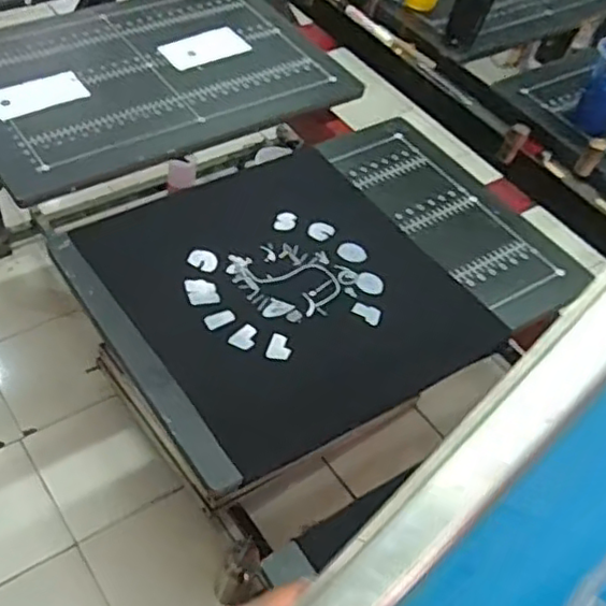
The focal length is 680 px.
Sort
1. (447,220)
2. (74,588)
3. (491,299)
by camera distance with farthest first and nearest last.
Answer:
(74,588), (447,220), (491,299)

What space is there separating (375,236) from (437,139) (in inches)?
10.43

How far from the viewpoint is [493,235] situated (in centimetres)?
100.3

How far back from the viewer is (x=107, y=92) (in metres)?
1.077

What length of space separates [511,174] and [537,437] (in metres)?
0.810

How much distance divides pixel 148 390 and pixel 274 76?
0.667 meters

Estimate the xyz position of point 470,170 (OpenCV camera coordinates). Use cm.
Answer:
(24.8, -19.6, 111.1)

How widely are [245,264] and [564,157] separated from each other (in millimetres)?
552

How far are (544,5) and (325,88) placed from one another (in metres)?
0.616

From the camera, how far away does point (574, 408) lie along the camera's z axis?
40.3 centimetres

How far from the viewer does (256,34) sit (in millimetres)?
1268

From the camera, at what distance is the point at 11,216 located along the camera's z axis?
1.958 meters

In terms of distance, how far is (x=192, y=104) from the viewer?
1.090 m

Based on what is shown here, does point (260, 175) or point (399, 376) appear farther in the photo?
point (260, 175)

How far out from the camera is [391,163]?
1073 millimetres

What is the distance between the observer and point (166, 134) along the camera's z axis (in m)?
1.034

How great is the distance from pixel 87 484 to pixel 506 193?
1105 mm

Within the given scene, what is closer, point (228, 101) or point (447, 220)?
point (447, 220)

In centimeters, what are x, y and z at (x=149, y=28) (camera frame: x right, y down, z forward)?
(-27.3, -47.6, 122.3)

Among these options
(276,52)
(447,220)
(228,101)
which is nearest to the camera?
(447,220)

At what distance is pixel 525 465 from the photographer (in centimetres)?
40.0

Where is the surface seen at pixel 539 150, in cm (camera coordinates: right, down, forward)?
(35.4, -22.5, 113.2)

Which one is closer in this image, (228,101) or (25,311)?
(228,101)
